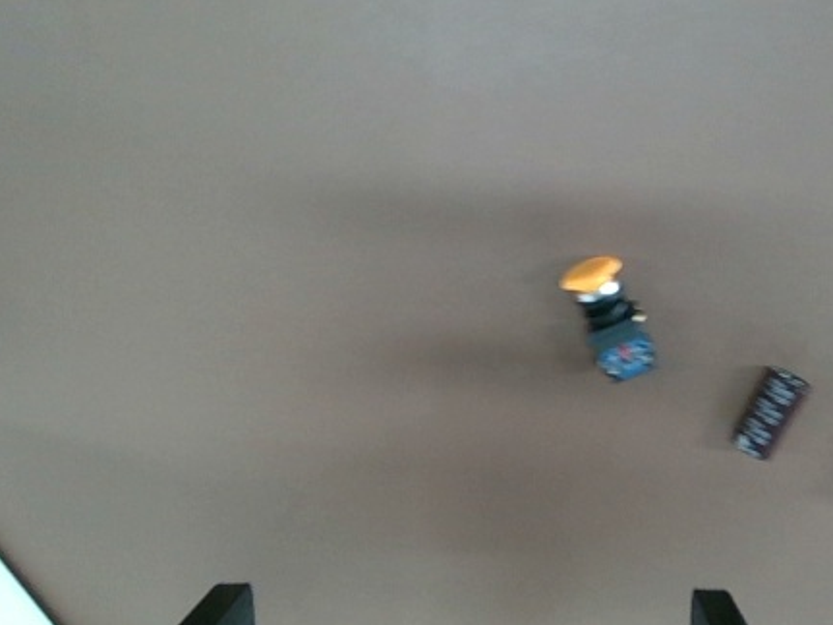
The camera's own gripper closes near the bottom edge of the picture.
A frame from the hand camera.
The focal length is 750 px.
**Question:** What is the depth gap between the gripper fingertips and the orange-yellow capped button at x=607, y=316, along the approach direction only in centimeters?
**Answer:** 33.6 cm.

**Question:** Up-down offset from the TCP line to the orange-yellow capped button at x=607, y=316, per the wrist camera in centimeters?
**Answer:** Up by 3.4 cm.

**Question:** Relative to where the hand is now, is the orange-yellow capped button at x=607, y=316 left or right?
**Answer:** Right.

